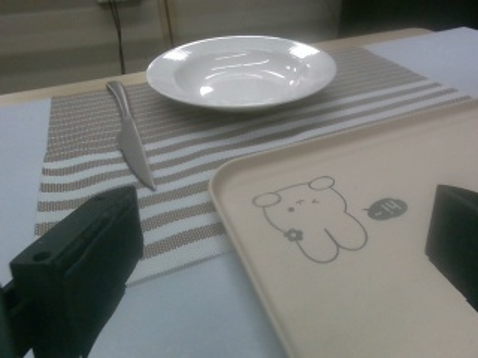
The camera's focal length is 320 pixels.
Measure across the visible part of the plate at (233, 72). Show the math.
Actual size ≈ 20.1 cm
Edge pixels: (147, 73), (335, 73)
Size in the image = 335 - 147 = 188 px
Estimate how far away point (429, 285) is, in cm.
18.1
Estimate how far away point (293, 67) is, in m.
0.39
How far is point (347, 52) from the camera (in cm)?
48.4
